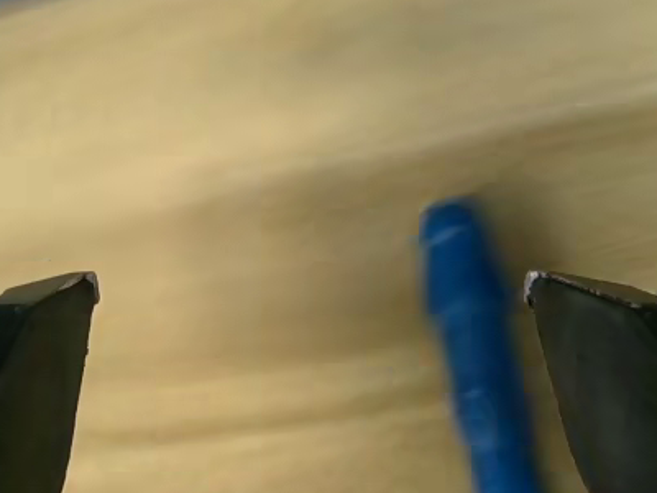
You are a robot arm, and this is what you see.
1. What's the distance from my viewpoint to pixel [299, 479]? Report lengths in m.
Roughly 0.165 m from the viewpoint.
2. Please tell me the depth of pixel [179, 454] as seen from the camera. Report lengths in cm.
Depth: 17.0 cm.
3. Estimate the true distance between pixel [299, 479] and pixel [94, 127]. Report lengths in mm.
Approximately 131 mm.
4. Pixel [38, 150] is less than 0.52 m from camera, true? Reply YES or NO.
YES
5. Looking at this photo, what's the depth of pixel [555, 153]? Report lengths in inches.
7.3 in.
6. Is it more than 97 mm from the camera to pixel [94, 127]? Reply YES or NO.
YES
